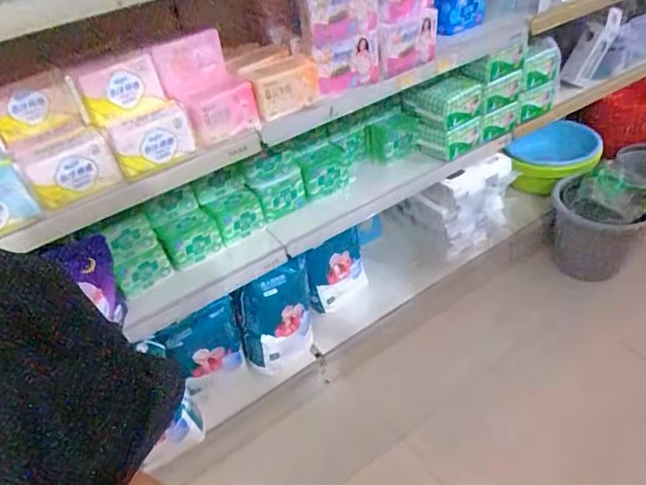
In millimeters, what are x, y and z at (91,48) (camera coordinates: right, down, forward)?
(-451, -377, 935)

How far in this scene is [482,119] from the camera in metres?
1.394

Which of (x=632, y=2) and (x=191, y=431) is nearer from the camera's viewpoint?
(x=191, y=431)

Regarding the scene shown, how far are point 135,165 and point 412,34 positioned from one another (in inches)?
27.46

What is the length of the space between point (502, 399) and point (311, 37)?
1.418 metres

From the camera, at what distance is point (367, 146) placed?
154.7 centimetres

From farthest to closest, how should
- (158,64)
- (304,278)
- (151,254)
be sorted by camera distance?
1. (304,278)
2. (151,254)
3. (158,64)

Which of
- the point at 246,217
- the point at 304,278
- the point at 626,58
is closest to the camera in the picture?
the point at 246,217

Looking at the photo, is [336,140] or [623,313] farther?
[623,313]

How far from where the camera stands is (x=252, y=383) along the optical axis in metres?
1.472

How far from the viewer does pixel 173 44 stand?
0.939 metres

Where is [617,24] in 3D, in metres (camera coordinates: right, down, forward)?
(0.939, -0.696, 1.532)

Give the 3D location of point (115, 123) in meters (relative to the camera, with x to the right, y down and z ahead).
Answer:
(-0.395, -0.227, 0.914)

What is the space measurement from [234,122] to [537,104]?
39.33 inches

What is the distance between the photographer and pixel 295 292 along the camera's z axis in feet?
4.823

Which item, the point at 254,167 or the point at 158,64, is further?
the point at 254,167

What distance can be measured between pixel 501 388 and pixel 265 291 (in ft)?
3.408

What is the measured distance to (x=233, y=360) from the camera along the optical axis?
1.460 meters

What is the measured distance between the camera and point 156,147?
3.083ft

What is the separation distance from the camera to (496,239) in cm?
168.6

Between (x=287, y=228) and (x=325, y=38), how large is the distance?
552 mm

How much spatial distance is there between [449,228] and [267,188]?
2.205 ft

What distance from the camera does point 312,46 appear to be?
1.100 meters
